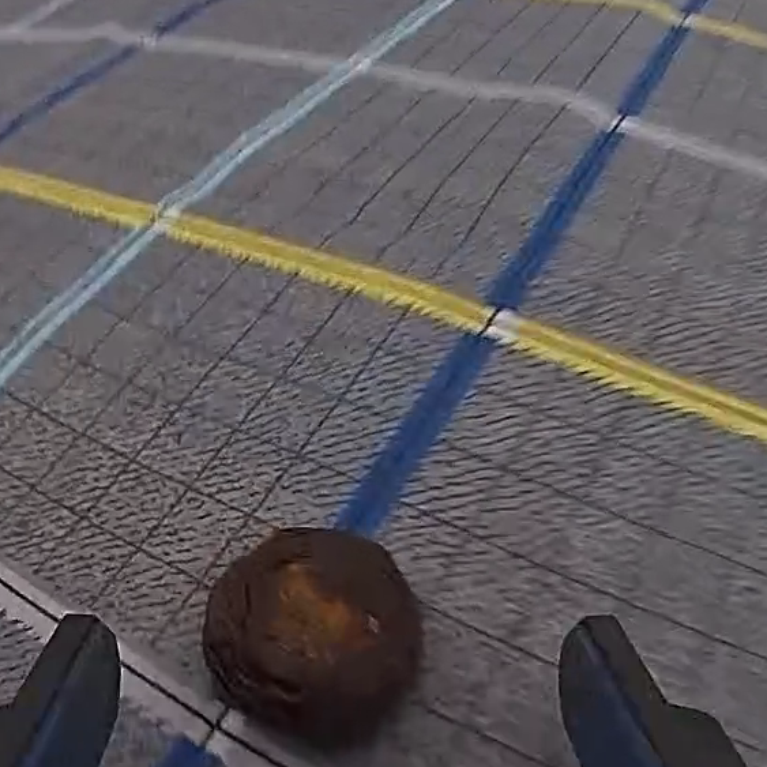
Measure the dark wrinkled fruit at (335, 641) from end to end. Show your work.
True span ≈ 3.4 cm
Edge pixels: (223, 576), (409, 684)
Span in pixels = √((409 − 223)² + (684 − 576)²) = 215 px
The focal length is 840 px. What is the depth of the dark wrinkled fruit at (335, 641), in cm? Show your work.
Distance = focal length × true span / span in pixels = 840 × 3.4 / 215 = 13.3 cm
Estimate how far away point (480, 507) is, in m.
0.159
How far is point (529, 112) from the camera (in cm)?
25.9
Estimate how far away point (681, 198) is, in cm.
22.1
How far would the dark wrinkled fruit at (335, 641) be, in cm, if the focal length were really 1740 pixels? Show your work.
Distance = focal length × true span / span in pixels = 1740 × 3.4 / 215 = 27.5 cm
